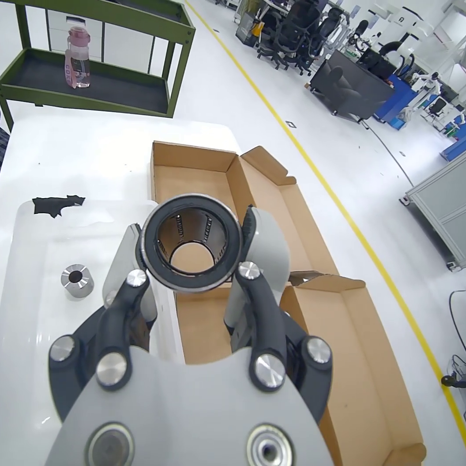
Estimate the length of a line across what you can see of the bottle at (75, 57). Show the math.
Physical span ≈ 9.1 cm
Edge pixels: (65, 57), (89, 57)
Span in the image = 89 - 65 = 24 px
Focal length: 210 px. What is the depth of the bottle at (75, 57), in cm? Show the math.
Depth = focal length * physical span / span in the image = 210 * 9.1 / 24 = 79.6 cm
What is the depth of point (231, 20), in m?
4.252
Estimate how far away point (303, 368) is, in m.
0.064
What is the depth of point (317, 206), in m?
1.655
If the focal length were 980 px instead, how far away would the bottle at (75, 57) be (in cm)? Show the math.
Depth = focal length * physical span / span in the image = 980 * 9.1 / 24 = 371.6 cm
